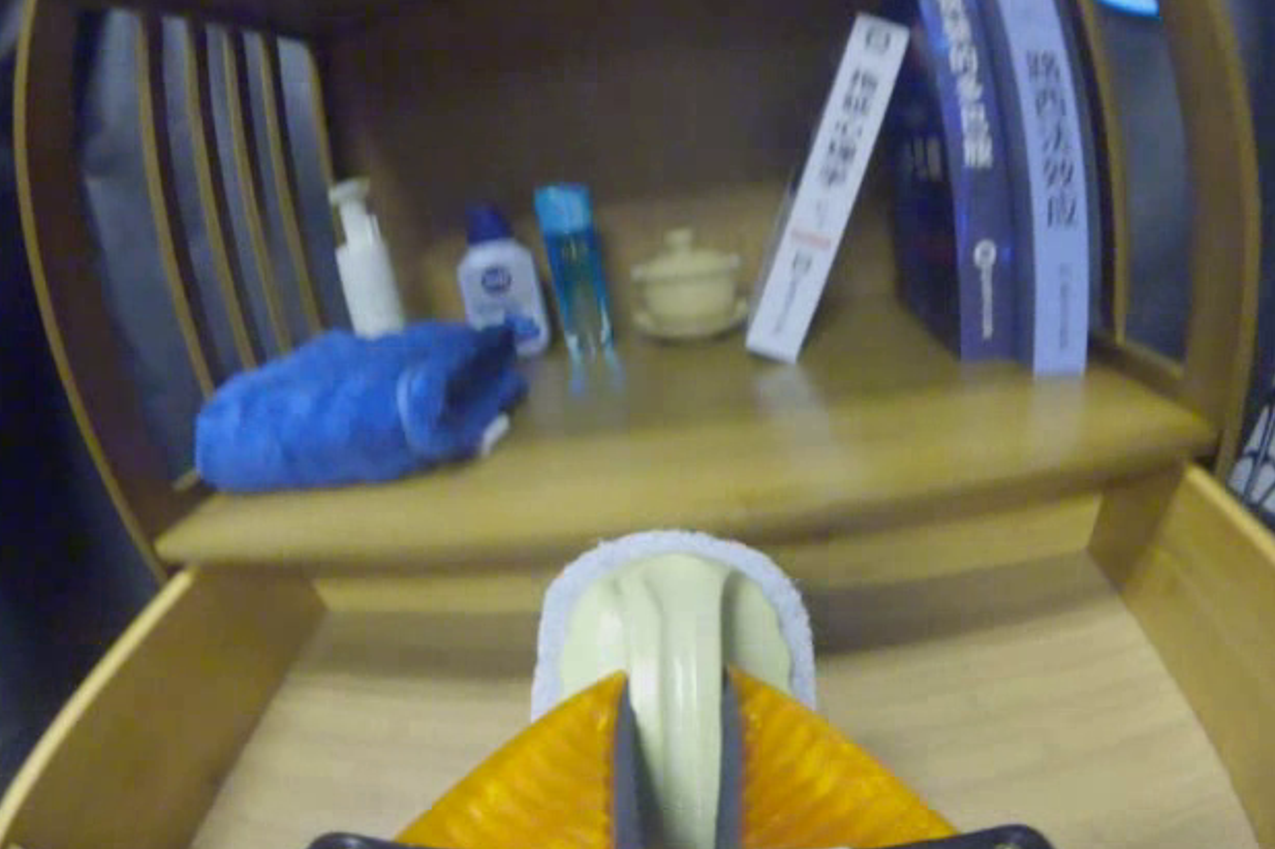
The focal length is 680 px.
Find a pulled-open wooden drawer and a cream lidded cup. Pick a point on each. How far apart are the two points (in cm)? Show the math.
Pulled-open wooden drawer: at (1201, 686), depth: about 22.2 cm
Cream lidded cup: at (689, 281), depth: about 45.3 cm
Gap in the image plane: about 34.7 cm
Depth gap = 45.3 - 22.2 = 23.1 cm
Total distance = sqrt(gap in the image plane^2 + depth gap^2) = sqrt(34.7^2 + 23.1^2) = 41.7 cm
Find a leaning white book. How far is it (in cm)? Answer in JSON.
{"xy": [825, 186], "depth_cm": 36.6}
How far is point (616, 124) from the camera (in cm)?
50.1
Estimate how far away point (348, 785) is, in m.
0.259
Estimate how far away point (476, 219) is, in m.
0.474
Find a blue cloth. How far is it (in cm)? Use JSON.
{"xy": [354, 407], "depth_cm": 30.0}
